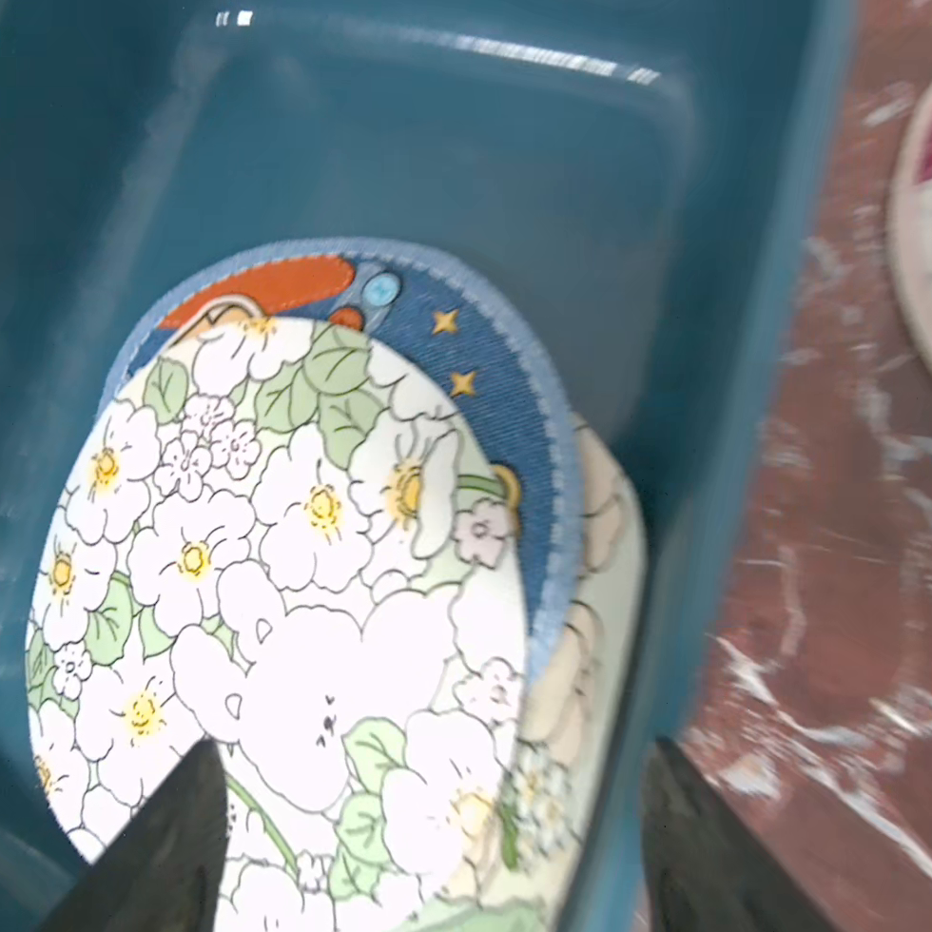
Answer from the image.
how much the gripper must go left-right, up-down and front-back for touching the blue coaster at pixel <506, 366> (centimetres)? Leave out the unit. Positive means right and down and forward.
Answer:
[2.3, -1.1, 11.6]
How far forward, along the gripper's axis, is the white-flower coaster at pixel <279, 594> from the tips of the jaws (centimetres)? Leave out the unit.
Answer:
9.0
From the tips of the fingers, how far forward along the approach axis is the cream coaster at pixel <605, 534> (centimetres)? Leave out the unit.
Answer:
7.5
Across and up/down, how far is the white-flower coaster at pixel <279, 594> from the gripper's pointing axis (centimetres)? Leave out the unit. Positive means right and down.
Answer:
[-4.6, 4.9]
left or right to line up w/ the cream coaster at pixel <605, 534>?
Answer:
right
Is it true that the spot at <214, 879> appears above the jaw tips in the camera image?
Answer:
no
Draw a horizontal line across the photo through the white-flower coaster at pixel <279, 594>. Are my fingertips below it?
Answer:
yes
